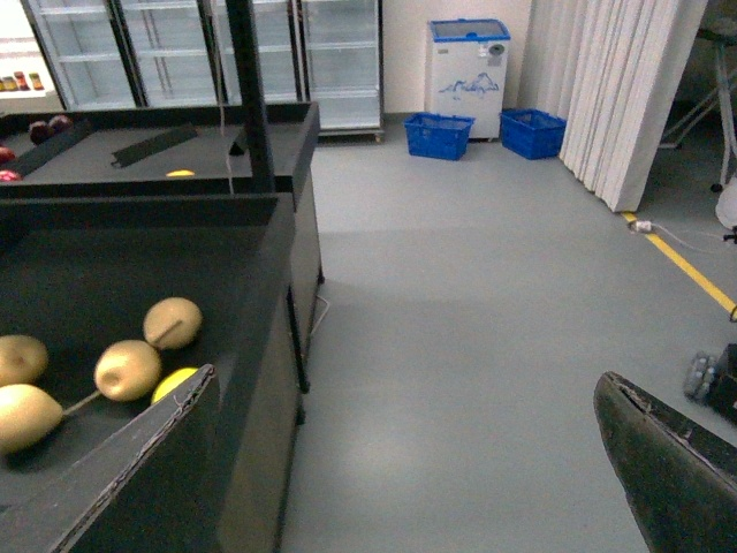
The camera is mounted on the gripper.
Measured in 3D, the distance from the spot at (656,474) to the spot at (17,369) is 79 centimeters.
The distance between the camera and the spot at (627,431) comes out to 9 centimeters.
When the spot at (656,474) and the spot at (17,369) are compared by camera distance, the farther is the spot at (17,369).
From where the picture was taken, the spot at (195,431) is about 9 centimeters away.
